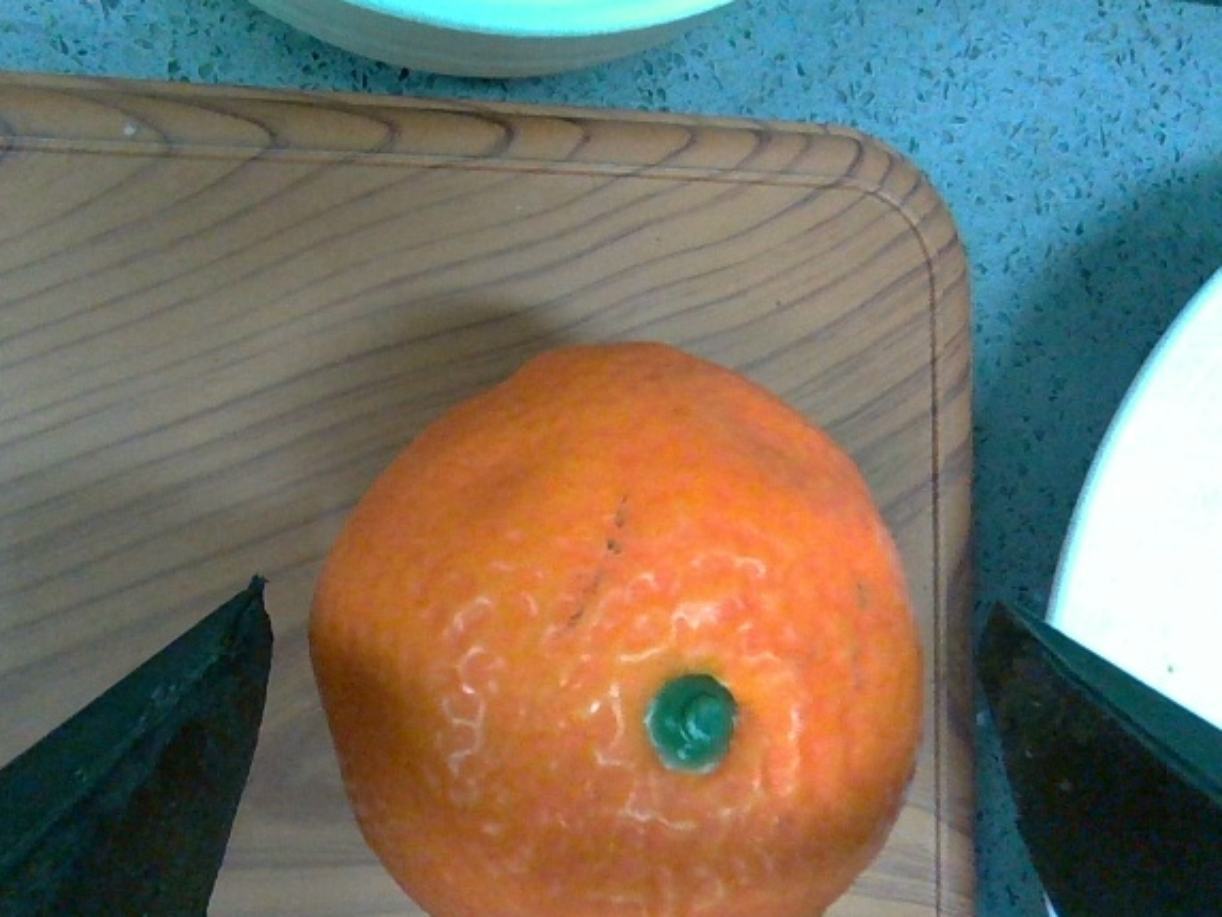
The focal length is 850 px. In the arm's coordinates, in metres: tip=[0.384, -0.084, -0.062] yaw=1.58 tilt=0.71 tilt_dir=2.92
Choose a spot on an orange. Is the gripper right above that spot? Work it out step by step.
Orange: pixel (604, 589)
Going straight down, the gripper lands at: (625, 625)
Gap right in the image ≈ -0.010 m
Gap up in the image ≈ 0.003 m
Image right, in the arm's axes = (cos(yaw), sin(yaw)) = (cos(1.58), sin(1.58)) = (-0.009, 1.000)
Image up, in the arm's axes = (-sin(yaw), cos(yaw)) = (-1.000, -0.009)
Move = gap right * image right + gap up * image up = -0.010 * (-0.009, 1.000) + 0.003 * (-1.000, -0.009) = (-0.003, -0.010) m
Goal = tip + move = (0.384, -0.084) + (-0.003, -0.010) = (0.381, -0.094) m
Length of the move = sqrt((-0.003)^2 + (-0.010)^2) = 0.010 m
Lined up (within 0.02 m)? 0.010 < 0.02, so yes
